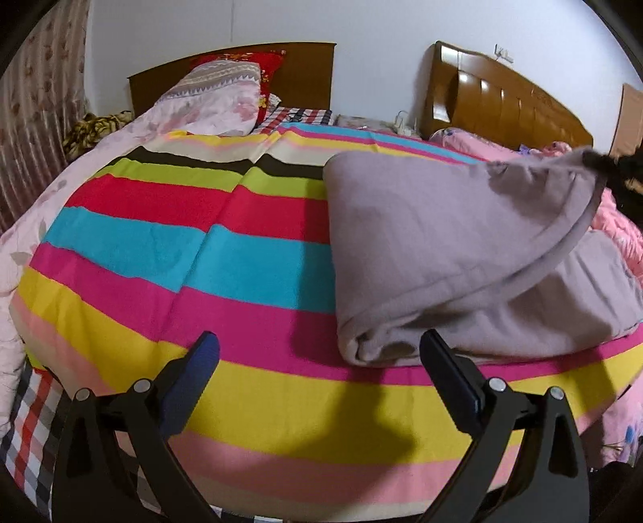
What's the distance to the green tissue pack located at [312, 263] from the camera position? not in the image
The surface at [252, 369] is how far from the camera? 125mm
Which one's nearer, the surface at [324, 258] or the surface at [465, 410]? the surface at [465, 410]
